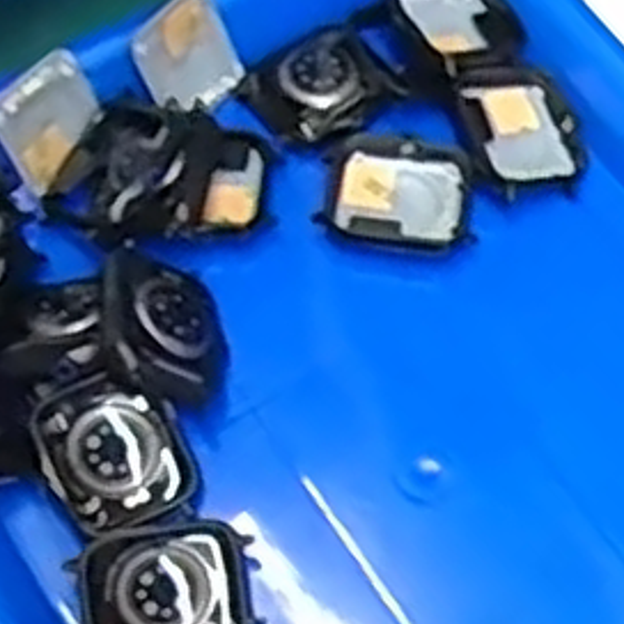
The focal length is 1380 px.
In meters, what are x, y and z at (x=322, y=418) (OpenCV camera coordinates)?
(0.003, 0.030, 0.393)

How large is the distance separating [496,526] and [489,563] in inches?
0.43

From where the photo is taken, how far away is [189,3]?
0.427 metres

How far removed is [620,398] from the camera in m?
0.396

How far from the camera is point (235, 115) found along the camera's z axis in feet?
1.441

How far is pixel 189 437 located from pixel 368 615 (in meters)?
0.070

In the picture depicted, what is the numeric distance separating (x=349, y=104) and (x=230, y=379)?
0.331ft

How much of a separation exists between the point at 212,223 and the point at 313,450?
0.249 feet

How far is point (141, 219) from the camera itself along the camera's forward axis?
405 millimetres

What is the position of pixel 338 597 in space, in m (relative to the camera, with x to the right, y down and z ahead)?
(0.007, 0.077, 0.368)

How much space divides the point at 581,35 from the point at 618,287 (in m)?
0.094

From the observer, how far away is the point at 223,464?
1.257 ft

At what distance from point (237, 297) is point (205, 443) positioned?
5.0 cm

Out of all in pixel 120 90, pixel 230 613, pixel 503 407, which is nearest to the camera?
pixel 230 613

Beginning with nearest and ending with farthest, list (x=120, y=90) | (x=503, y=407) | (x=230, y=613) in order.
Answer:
1. (x=230, y=613)
2. (x=503, y=407)
3. (x=120, y=90)

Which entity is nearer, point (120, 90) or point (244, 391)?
point (244, 391)

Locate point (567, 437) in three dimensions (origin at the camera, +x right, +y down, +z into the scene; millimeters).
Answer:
(74, 36, 391)

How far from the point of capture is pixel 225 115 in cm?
44.0

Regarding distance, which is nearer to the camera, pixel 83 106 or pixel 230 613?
pixel 230 613

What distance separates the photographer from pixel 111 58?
0.434 m

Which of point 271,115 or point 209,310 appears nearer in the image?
point 209,310

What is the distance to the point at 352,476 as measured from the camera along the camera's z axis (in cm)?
38.5

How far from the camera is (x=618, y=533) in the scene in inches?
14.90
